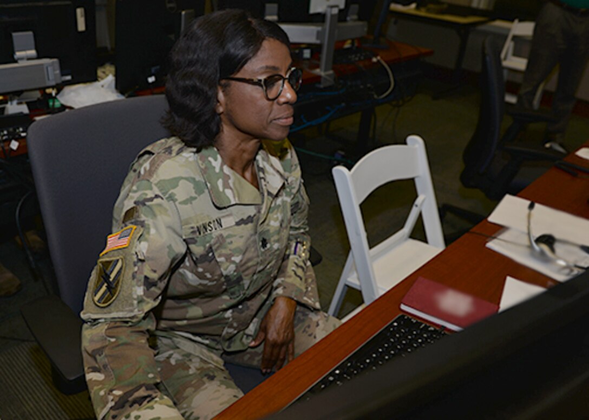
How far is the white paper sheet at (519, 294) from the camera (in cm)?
112.7
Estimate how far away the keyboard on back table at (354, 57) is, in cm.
286.3
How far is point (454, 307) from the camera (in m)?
1.052
